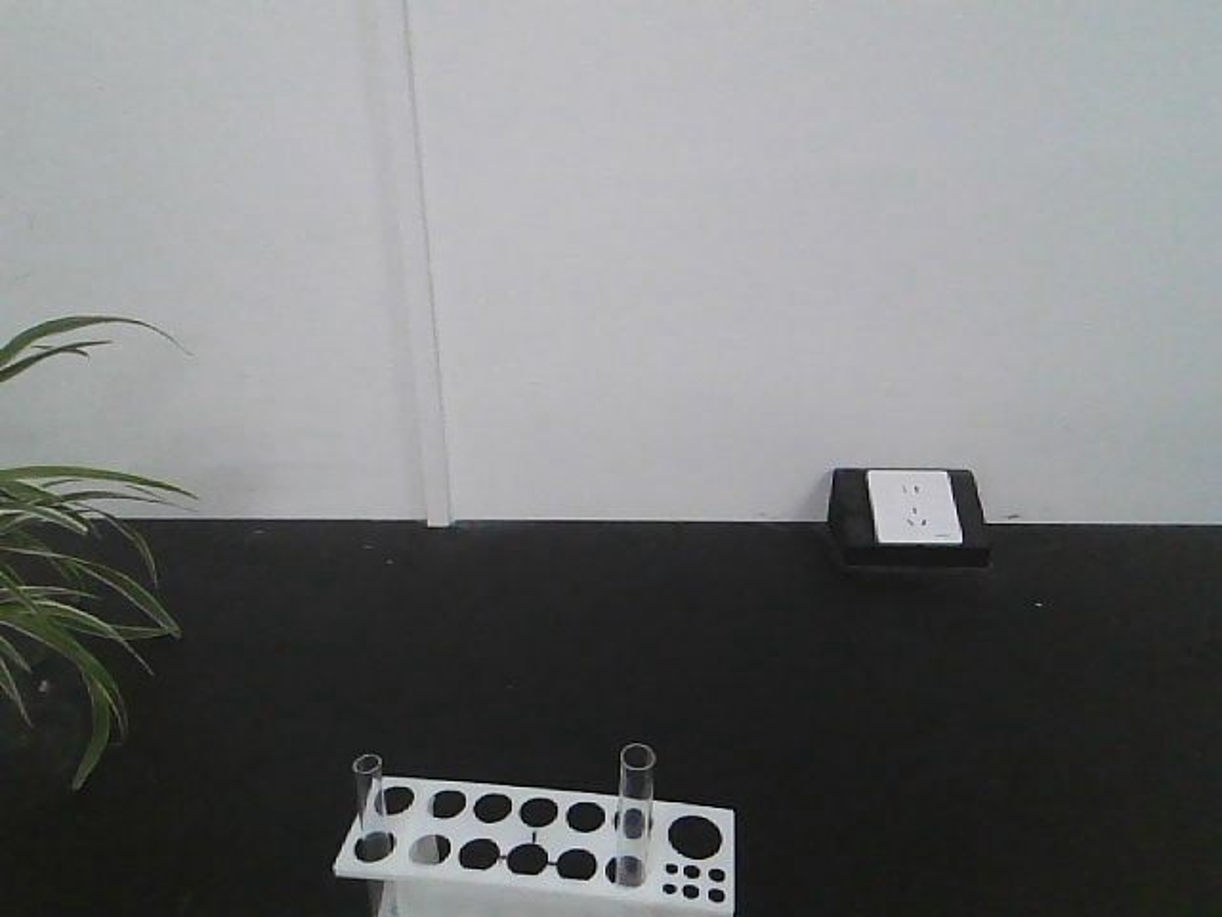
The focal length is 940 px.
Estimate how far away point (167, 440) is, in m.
1.034
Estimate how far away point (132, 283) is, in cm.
95.6
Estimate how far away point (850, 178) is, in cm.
89.9
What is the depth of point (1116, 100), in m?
0.858
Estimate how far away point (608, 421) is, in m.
1.008
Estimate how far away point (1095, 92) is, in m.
0.858
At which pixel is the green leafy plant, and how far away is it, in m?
(62, 587), 0.681 m
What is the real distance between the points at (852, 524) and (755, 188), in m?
0.352
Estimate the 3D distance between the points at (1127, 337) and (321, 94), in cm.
82.8
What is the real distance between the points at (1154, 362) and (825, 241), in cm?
36.9
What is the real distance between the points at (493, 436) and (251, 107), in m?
0.394
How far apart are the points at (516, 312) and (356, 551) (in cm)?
30.4
